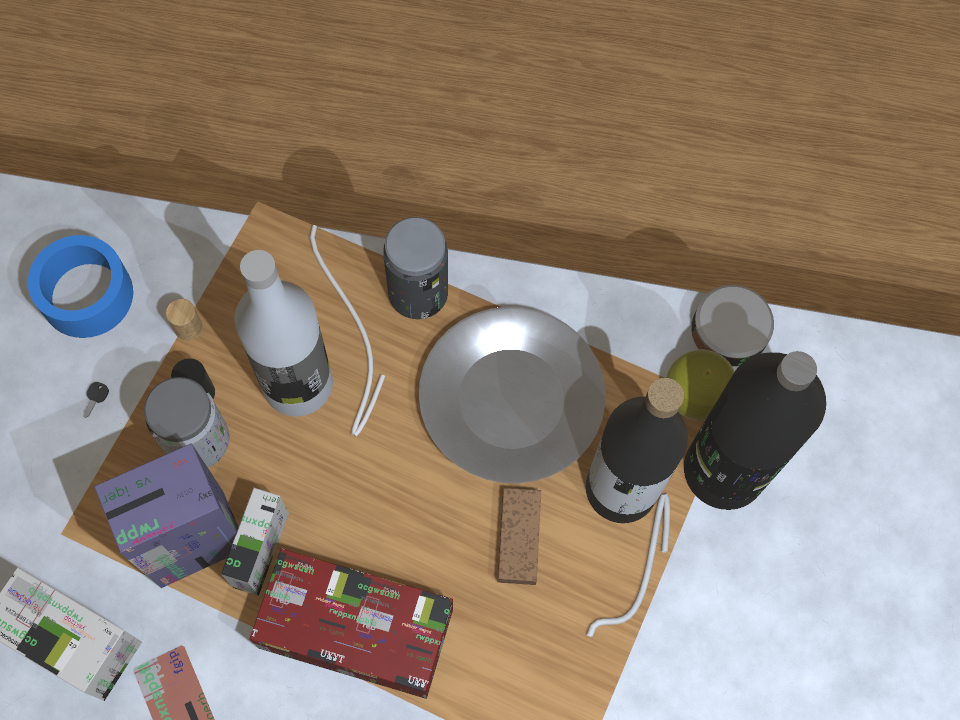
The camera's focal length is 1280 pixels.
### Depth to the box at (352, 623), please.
4.0 ft.

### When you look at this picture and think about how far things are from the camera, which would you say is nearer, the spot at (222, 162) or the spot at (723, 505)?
The spot at (723, 505).

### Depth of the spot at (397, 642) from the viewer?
4.0 ft.

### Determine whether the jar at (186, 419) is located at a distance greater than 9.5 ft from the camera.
No.

